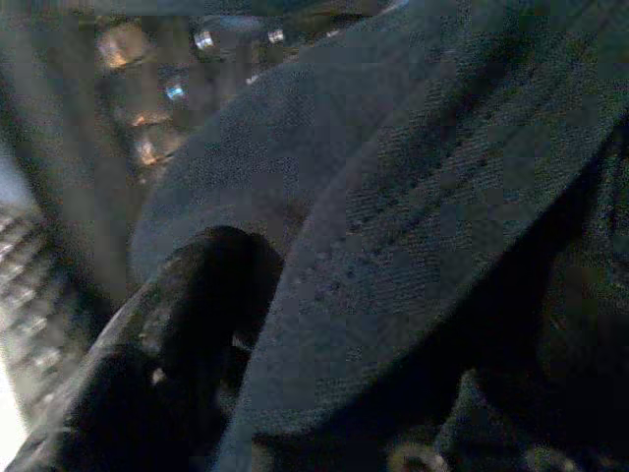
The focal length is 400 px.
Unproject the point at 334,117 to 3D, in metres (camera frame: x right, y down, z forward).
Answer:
(0.005, -0.029, 0.099)

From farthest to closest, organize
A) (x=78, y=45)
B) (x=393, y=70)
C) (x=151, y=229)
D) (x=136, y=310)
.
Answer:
(x=78, y=45) > (x=151, y=229) > (x=393, y=70) > (x=136, y=310)

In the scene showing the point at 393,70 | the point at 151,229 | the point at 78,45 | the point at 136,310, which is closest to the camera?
the point at 136,310

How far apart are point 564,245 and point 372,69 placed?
57 mm

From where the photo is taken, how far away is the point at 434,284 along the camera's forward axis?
0.198 ft

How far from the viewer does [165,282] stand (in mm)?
67

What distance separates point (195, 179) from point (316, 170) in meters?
0.037

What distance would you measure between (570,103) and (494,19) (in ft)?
0.065

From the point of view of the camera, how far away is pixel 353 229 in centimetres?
6.4

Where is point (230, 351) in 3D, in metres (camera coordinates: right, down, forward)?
(-0.017, 0.024, 0.078)

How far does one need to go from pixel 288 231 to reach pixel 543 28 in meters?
0.064

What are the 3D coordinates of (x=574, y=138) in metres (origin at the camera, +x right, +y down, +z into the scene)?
(0.041, -0.015, 0.063)

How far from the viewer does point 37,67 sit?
0.197 metres

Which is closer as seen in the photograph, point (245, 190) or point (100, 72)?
point (245, 190)

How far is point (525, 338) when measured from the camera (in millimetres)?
72

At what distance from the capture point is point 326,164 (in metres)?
0.097

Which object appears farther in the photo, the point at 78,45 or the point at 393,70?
the point at 78,45

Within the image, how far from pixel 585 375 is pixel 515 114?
4.4 cm

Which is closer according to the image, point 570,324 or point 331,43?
point 570,324

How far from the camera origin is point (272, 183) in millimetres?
104

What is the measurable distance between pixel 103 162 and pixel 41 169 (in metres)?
0.033

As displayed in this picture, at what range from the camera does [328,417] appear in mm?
58

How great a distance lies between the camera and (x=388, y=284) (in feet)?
0.199
